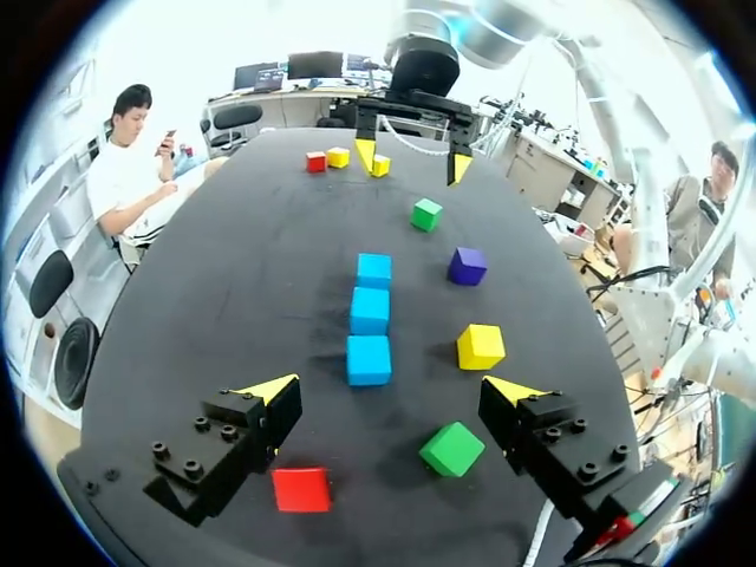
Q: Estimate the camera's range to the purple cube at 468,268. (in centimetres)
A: 25.9cm
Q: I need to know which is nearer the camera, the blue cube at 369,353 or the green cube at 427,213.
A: the blue cube
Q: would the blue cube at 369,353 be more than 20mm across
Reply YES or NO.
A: YES
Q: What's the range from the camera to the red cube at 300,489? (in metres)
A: 0.107m
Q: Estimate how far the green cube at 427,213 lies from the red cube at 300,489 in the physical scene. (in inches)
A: 12.6in
